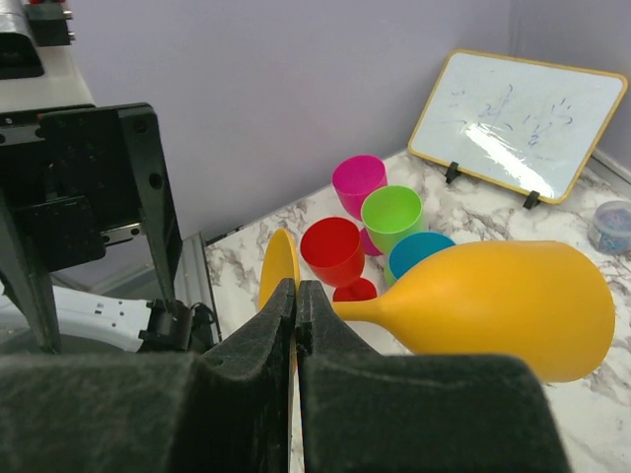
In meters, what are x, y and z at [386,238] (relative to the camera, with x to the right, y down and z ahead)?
(0.091, 0.001, 0.510)

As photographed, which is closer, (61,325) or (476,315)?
(476,315)

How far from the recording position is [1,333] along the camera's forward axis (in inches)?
33.01

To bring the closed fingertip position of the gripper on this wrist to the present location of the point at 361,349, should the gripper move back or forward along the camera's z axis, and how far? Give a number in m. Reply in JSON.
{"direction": "back", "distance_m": 0.067}

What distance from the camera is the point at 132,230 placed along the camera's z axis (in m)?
0.27

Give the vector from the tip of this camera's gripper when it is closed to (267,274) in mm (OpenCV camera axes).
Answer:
(-18, 0, 47)

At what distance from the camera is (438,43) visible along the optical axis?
2.369 feet

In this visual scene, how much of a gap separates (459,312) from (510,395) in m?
0.14

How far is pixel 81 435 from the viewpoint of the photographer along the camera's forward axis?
30 mm

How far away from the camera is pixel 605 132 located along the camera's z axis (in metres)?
0.65

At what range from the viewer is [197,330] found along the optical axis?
0.67 m

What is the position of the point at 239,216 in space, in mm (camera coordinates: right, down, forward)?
(-171, -48, 850)

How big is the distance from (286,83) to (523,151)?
0.42 metres

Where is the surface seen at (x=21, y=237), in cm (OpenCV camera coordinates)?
(-16.0, 0.0, 20.7)

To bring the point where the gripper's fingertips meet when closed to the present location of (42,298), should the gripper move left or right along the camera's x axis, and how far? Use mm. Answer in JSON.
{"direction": "left", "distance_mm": 137}

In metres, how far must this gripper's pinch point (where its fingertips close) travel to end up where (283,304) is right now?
0.04

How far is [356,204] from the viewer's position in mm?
574

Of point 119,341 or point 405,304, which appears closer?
point 405,304

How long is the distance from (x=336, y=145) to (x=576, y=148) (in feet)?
1.38

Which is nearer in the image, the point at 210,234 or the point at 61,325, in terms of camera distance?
the point at 61,325

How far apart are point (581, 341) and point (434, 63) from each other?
707 mm

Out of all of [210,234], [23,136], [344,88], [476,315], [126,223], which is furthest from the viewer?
[210,234]

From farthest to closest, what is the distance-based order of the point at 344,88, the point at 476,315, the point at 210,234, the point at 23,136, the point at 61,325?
the point at 210,234 → the point at 344,88 → the point at 61,325 → the point at 23,136 → the point at 476,315

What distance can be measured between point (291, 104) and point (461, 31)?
350 mm

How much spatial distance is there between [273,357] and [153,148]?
195 millimetres

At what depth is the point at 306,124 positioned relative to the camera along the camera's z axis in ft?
2.46

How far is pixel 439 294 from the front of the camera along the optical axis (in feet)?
0.56
